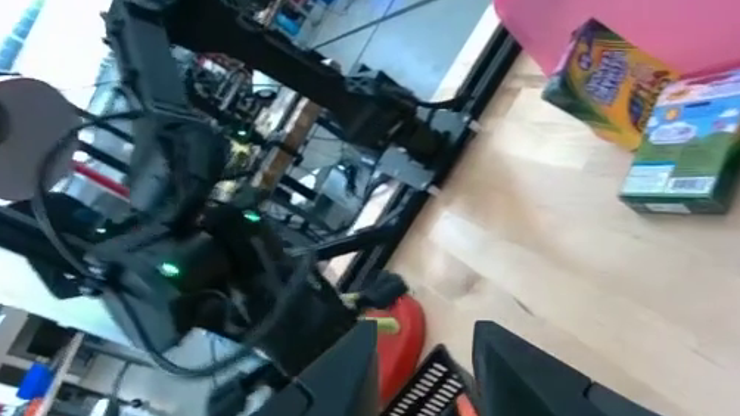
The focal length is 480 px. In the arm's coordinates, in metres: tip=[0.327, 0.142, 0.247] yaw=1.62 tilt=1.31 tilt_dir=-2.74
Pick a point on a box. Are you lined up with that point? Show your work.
Box: at (606, 81)
Where the gripper would land if it went straight down: below the picture
Offset right in the picture ≈ 0.036 m
Offset up in the picture ≈ 0.320 m
Picture right, in the arm's axes = (cos(yaw), sin(yaw)) = (cos(1.62), sin(1.62)) = (-0.049, 0.999)
Picture up, in the arm's axes = (-sin(yaw), cos(yaw)) = (-0.999, -0.049)
Move = offset right × picture right + offset up × picture up = 0.036 × (-0.049, 0.999) + 0.320 × (-0.999, -0.049) = (-0.321, 0.020) m
New position = tip + move = (0.327, 0.142) + (-0.321, 0.020) = (0.006, 0.162) m
Length of the move = √((-0.321)² + 0.020²) = 0.322 m
Lined up (within 0.02 m)? 0.322 ≥ 0.02, so no
